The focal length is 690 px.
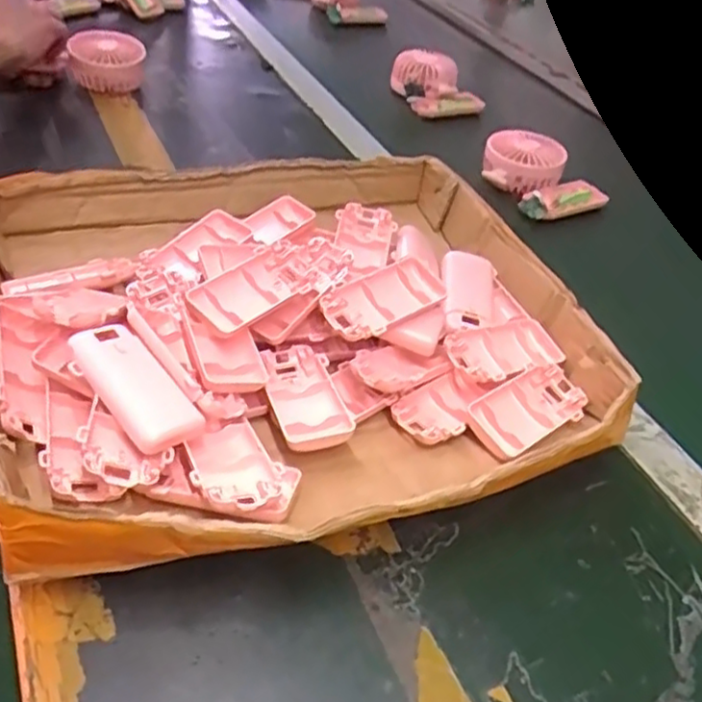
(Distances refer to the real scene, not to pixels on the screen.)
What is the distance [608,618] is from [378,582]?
13.4 cm

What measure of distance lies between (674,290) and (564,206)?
1.075 ft

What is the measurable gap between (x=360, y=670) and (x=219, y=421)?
16.8 cm

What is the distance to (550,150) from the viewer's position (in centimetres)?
73.2

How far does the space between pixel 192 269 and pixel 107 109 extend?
0.380m

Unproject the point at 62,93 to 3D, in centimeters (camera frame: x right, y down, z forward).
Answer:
(-32.8, -29.2, 78.5)

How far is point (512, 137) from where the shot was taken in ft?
2.481

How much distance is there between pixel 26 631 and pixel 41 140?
61.5 cm

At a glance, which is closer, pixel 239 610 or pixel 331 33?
pixel 239 610

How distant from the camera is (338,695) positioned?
35.1 cm

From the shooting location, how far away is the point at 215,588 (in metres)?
0.386

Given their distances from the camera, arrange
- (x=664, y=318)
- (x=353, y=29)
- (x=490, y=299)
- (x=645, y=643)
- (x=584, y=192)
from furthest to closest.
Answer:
(x=353, y=29) → (x=664, y=318) → (x=584, y=192) → (x=490, y=299) → (x=645, y=643)

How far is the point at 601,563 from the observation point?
42.5cm

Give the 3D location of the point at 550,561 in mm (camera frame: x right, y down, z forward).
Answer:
(122, 128, 422)

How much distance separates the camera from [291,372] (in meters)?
0.488

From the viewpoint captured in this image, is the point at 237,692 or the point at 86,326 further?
the point at 86,326

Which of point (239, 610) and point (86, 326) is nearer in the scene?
point (239, 610)

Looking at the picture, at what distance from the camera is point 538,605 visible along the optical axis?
39.9 centimetres

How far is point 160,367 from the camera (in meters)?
0.425

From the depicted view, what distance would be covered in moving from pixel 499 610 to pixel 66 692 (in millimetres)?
230

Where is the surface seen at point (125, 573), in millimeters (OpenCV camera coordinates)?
(-123, 121, 376)

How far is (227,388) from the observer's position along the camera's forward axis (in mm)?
433

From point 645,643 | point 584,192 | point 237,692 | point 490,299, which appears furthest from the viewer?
point 584,192
